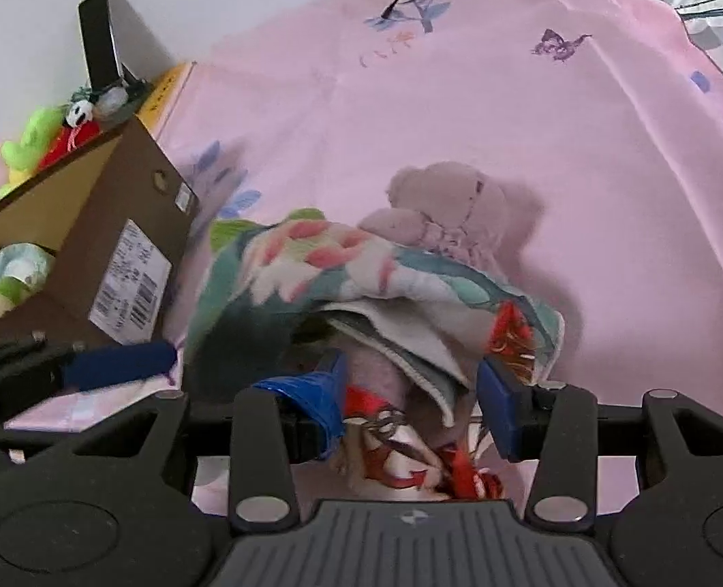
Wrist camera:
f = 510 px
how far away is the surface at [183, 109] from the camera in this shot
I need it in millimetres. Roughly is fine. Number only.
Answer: 617
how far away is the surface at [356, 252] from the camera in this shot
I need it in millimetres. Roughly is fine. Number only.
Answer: 199
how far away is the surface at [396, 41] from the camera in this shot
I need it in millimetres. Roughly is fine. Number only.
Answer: 484
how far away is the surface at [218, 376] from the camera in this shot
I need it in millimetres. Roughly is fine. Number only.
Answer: 218
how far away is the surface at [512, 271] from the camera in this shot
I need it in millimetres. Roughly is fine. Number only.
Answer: 275
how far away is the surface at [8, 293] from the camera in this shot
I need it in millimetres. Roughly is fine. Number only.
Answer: 434
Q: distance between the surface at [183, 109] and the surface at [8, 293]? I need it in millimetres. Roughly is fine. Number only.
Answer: 333
